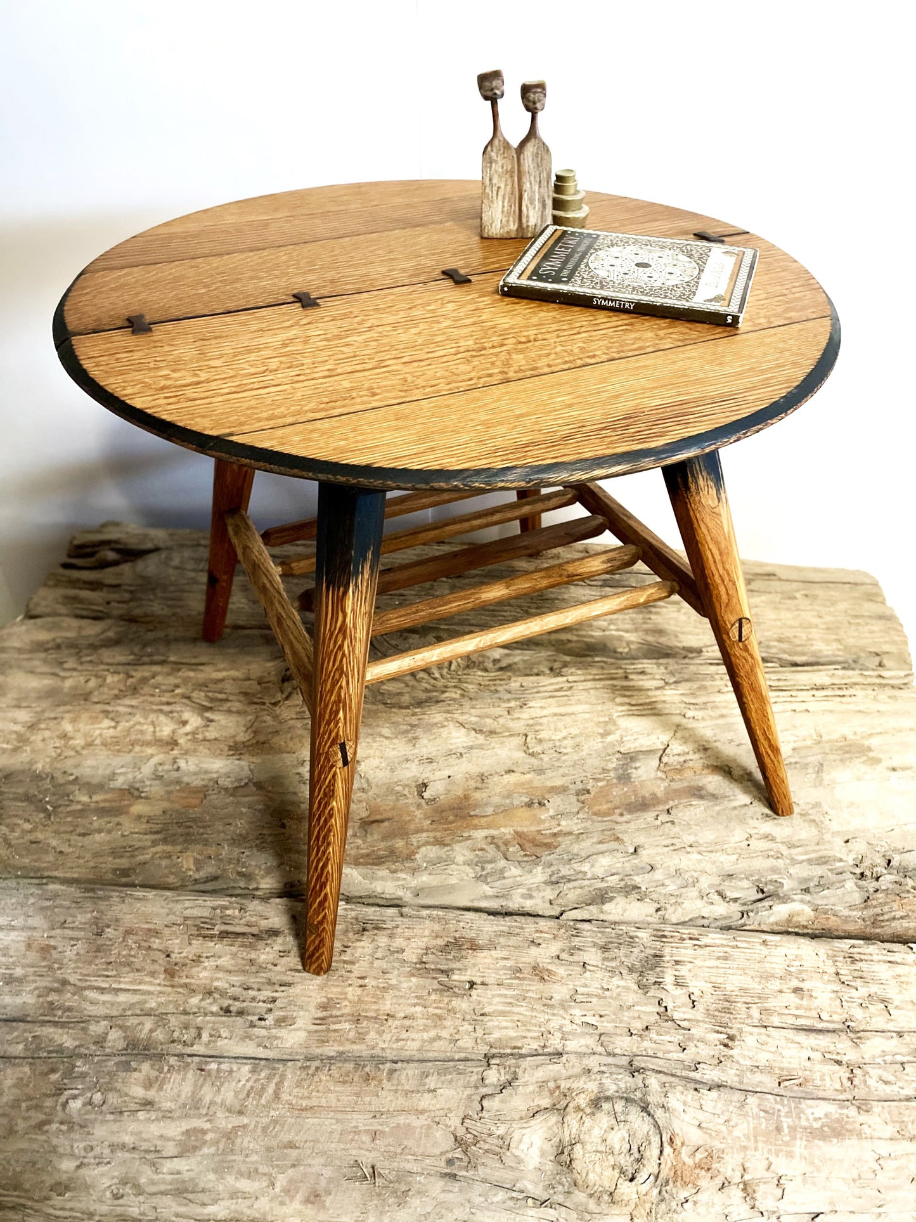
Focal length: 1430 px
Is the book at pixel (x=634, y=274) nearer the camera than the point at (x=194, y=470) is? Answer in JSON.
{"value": true}
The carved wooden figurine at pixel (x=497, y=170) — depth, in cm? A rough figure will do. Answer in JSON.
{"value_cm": 117}
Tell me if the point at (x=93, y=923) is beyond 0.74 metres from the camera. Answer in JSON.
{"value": true}
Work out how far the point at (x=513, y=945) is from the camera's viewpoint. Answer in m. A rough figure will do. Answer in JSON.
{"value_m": 1.11}
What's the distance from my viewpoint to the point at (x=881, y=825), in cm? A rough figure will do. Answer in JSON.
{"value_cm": 122}
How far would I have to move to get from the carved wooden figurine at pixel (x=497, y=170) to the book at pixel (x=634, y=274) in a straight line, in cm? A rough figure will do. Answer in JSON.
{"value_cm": 16}
